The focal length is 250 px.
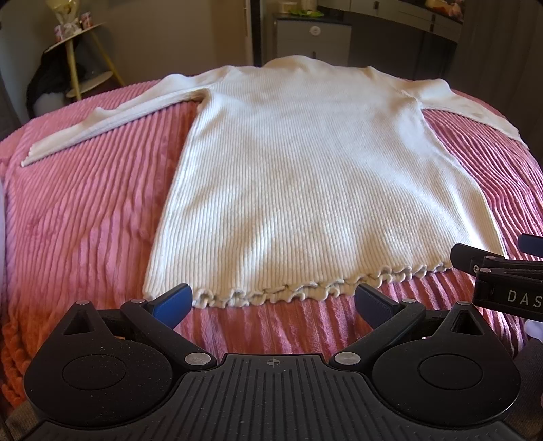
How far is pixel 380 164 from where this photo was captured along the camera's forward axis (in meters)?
0.265

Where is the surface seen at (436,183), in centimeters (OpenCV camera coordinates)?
(19.0, -4.9, 24.8)

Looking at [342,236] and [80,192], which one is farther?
[80,192]

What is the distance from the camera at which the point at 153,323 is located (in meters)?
0.077

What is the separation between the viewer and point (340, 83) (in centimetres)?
40.1

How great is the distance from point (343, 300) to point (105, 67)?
2.043 m

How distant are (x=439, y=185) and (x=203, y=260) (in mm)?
265

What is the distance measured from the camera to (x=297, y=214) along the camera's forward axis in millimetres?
227

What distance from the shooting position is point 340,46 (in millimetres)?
1101

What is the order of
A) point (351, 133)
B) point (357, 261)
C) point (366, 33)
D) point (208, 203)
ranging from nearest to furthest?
point (357, 261) → point (208, 203) → point (351, 133) → point (366, 33)

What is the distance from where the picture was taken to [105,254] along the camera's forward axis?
203mm

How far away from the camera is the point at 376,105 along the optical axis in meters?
0.356

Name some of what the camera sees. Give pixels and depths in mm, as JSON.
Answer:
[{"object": "ribbed cream sweater", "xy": [316, 190], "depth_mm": 242}]

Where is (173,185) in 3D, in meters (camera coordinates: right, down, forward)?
(-0.102, -0.040, 0.240)

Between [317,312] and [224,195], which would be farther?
[224,195]

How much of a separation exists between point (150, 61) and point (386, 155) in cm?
186.6

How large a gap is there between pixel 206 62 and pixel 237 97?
1538mm

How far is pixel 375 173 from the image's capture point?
0.830 feet
